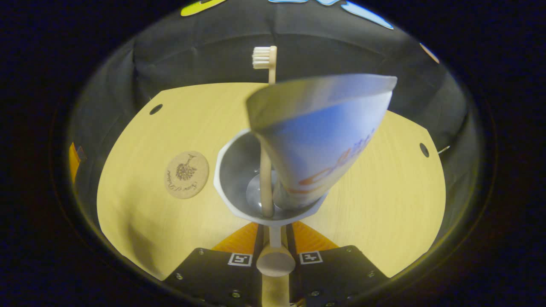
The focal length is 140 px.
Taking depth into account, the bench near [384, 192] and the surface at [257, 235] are 22.3 cm apart.
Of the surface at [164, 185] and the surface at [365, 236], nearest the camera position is the surface at [365, 236].
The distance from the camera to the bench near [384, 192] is 17.8 cm.
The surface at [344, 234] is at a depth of 14.7 cm.
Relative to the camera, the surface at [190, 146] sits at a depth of 23.2 cm.
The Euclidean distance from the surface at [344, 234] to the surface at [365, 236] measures 4.1 cm.
